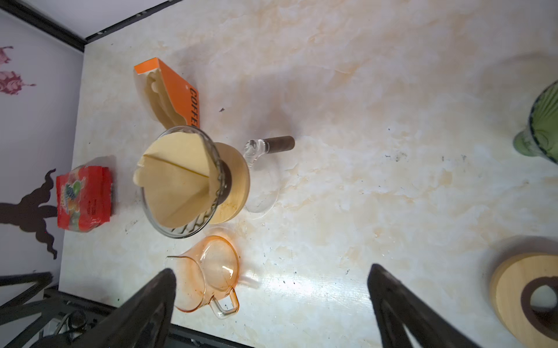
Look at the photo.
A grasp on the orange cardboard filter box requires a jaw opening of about 0.09 metres.
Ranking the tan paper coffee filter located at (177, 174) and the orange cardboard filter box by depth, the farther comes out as the orange cardboard filter box.
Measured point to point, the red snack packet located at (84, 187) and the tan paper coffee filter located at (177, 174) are 0.42 metres apart.
